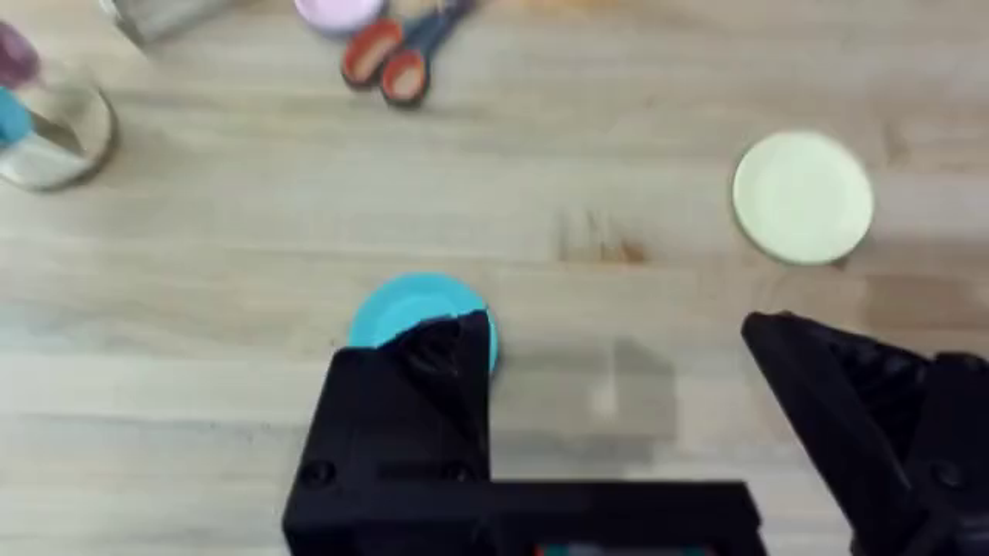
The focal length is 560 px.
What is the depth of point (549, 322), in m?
0.450
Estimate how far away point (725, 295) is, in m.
0.457
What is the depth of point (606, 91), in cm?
49.1
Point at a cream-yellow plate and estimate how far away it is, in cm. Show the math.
Pixel: (801, 187)
Endpoints: (733, 197), (873, 197)
Size in the image = 873 - 733 = 140 px
Physical size ≈ 11.7 cm
Distance from the camera = focal length × physical size / size in the image = 560 × 11.7 / 140 = 46.8 cm
